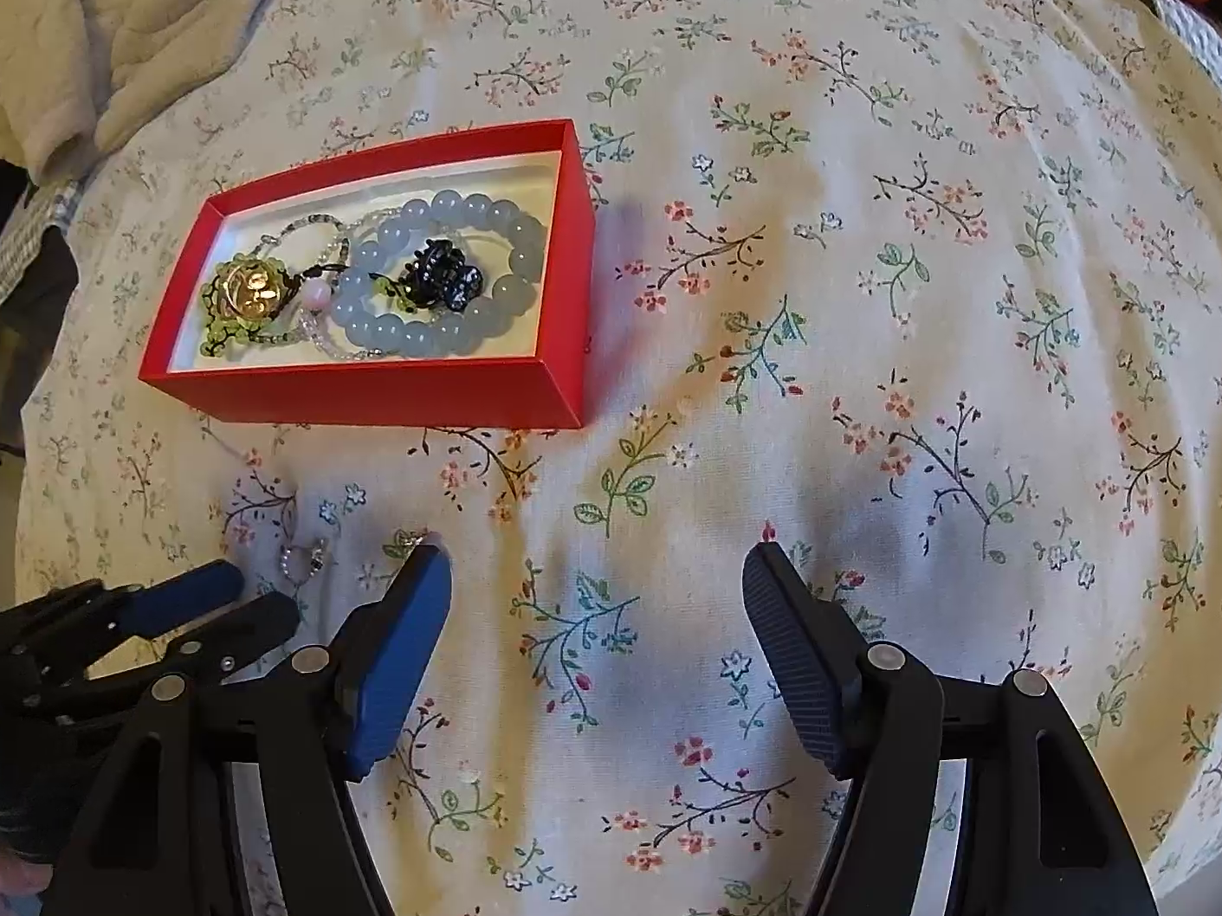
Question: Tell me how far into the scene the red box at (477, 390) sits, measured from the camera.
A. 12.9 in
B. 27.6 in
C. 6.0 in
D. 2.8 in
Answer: C

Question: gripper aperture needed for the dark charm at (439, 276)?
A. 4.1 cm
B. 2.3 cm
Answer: B

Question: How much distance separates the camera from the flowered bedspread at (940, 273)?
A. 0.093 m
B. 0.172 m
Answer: B

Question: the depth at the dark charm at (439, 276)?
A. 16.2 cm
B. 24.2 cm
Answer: A

